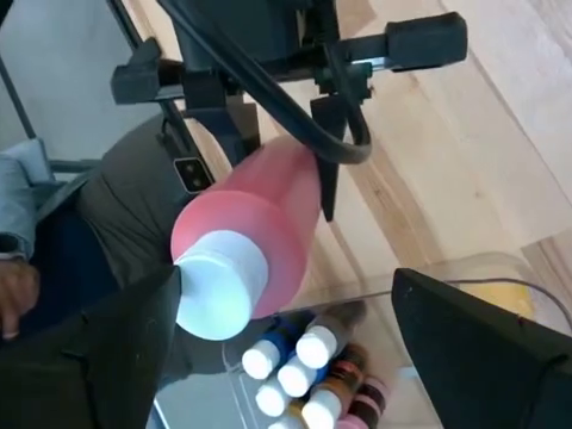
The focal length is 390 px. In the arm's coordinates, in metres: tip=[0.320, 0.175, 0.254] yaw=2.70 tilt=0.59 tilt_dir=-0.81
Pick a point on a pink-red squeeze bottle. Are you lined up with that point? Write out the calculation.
Pink-red squeeze bottle: at (243, 228)
Going straight down, the gripper lands at: (307, 270)
Error right in the picture ≈ -0.018 m
Error up in the picture ≈ 0.012 m
Picture right, in the arm's axes = (cos(yaw), sin(yaw)) = (cos(2.70), sin(2.70)) = (-0.904, 0.427)
Picture up, in the arm's axes = (-sin(yaw), cos(yaw)) = (-0.427, -0.904)
Move = error right · picture right + error up · picture up = -0.018 · (-0.904, 0.427) + 0.012 · (-0.427, -0.904) = (0.011, -0.019) m
New position = tip + move = (0.320, 0.175) + (0.011, -0.019) = (0.331, 0.156) m
Distance to move = √(0.011² + (-0.019)²) = 0.022 m
Lined up (within 0.02 m)? 0.022 ≥ 0.02, so no
